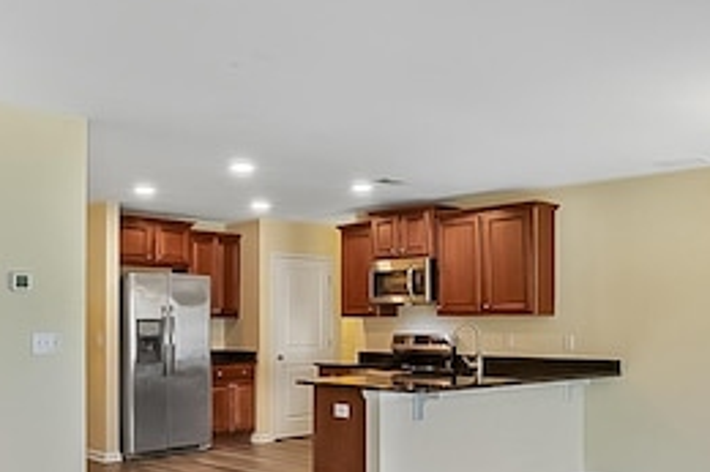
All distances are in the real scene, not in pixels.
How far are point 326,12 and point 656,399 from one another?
4.32 metres

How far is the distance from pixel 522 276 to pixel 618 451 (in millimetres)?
1603

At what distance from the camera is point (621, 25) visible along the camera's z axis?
3208mm

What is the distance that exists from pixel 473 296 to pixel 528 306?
557 mm

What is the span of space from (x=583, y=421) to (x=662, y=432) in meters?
0.67

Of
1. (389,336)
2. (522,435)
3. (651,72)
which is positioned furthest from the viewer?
(389,336)

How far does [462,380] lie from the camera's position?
580 centimetres

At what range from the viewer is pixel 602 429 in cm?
639

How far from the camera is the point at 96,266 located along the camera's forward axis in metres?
7.78

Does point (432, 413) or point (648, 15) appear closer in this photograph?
point (648, 15)

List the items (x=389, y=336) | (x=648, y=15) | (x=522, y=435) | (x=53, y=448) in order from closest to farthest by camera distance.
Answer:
(x=648, y=15) < (x=53, y=448) < (x=522, y=435) < (x=389, y=336)

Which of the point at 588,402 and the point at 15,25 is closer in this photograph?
the point at 15,25

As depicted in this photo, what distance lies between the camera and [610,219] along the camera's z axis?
653 cm

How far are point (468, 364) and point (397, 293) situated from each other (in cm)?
104

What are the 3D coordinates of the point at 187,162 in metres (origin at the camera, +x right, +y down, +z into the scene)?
(-1.18, -0.50, 5.98)

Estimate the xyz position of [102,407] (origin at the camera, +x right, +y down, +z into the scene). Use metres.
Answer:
(-2.34, 1.62, 7.68)

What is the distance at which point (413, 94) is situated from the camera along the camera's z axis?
4213mm

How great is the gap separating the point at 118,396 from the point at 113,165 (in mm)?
2579

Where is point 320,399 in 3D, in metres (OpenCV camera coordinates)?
(-0.23, 1.13, 5.55)

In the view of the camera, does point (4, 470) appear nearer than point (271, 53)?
No

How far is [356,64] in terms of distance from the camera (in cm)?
375

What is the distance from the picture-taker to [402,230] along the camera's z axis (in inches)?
307

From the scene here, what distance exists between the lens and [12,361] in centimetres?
449
